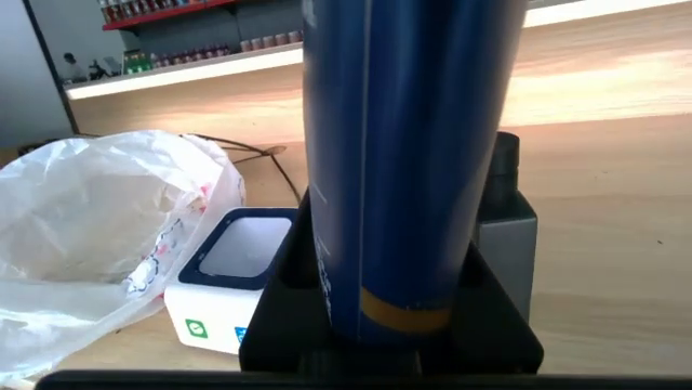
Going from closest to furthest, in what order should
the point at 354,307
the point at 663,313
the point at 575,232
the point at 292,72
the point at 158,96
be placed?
1. the point at 354,307
2. the point at 663,313
3. the point at 575,232
4. the point at 292,72
5. the point at 158,96

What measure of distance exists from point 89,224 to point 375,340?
54.9 centimetres

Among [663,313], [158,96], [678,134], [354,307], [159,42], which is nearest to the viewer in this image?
[354,307]

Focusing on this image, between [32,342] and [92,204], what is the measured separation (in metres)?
0.245

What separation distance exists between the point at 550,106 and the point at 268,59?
44.0cm

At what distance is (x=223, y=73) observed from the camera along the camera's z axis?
59.1 cm

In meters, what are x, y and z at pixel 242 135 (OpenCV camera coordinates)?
(-0.206, -0.130, 0.749)

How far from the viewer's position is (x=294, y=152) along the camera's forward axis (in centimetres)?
65.4

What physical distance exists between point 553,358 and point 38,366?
1.202 ft

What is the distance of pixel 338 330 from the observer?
2.76 inches

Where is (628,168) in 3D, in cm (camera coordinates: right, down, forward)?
(32.7, -3.3, 39.3)

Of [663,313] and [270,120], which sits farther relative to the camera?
[270,120]

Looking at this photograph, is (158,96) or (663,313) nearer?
(663,313)

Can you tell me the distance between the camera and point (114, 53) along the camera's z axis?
2436 mm

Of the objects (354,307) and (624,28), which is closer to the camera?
(354,307)

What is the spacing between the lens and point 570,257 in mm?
299

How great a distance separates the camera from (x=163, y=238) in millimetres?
341

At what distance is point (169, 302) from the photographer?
0.271 m

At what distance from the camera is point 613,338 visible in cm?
23.2

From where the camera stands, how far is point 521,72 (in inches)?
20.25

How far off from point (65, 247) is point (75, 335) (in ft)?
0.759

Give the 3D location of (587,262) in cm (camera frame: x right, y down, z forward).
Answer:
(20.6, 5.4, 29.0)

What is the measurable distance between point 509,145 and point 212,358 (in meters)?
0.261
